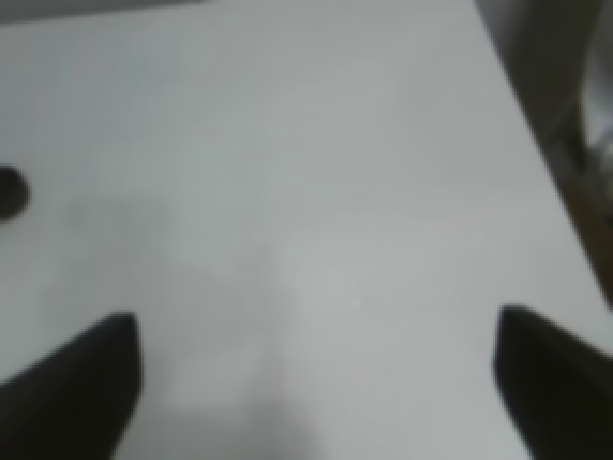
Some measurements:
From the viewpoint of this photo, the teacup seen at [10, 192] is 46.2 centimeters away.
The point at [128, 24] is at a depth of 61.6 centimeters.
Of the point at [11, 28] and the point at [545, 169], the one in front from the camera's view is the point at [545, 169].
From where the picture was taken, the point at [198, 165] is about 49.5 centimeters away.
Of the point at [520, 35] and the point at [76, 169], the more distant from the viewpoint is the point at [520, 35].
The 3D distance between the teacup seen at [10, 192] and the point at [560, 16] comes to 83.3 centimeters.
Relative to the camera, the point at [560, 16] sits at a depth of 79.6 centimeters.
